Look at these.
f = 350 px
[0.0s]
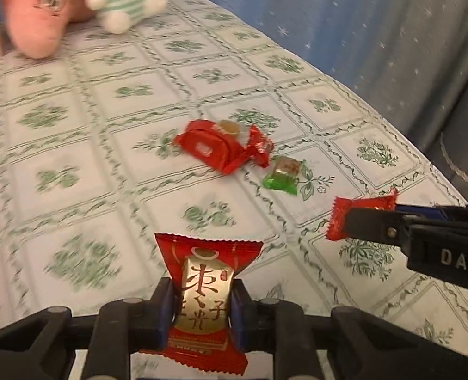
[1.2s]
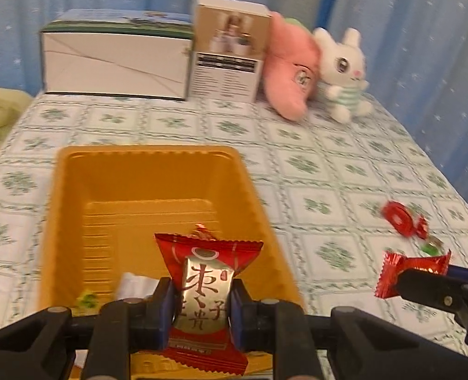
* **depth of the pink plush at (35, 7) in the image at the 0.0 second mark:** 365 mm
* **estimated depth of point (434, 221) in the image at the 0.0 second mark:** 143 mm
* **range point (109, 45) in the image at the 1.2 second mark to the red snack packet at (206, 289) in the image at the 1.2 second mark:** 536 mm
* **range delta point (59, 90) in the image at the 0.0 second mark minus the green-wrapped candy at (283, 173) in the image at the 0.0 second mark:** 48 mm
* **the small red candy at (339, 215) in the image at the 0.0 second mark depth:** 227 mm
